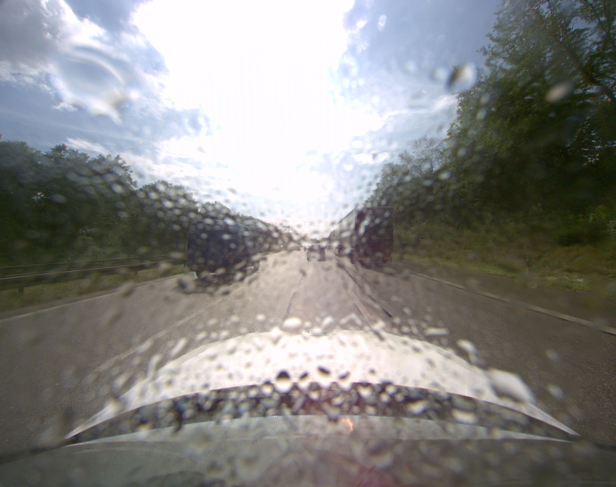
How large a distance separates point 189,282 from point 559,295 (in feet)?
39.9

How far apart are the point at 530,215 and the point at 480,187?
630 centimetres

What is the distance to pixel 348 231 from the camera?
18595 millimetres

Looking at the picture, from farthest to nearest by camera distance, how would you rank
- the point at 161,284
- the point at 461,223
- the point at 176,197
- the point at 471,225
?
the point at 176,197 → the point at 461,223 → the point at 471,225 → the point at 161,284

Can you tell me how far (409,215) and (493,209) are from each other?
20.8 meters

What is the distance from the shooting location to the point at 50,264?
2441 centimetres

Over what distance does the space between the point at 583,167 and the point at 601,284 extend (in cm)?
1116

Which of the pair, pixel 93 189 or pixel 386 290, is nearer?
pixel 386 290

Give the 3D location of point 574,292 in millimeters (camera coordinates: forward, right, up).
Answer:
(6817, 7745, -1478)

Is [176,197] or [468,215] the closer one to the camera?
[468,215]

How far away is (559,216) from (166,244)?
6401 cm

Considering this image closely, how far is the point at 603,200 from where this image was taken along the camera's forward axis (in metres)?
12.5

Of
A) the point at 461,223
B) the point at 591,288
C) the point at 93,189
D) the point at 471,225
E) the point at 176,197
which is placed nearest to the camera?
the point at 591,288

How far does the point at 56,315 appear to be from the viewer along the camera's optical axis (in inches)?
200

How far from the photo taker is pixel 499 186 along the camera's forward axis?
825 inches

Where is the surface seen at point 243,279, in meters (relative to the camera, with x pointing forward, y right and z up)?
(10.39, -3.08, -1.65)

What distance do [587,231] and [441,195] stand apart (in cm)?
1686

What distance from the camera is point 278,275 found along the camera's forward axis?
35.8 feet

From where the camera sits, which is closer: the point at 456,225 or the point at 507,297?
the point at 507,297

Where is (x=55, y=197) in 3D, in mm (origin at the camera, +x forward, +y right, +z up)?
(30416, -33966, 5830)

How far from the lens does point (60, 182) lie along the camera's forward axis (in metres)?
31.3

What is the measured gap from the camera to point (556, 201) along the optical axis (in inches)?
580

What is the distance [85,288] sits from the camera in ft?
25.4
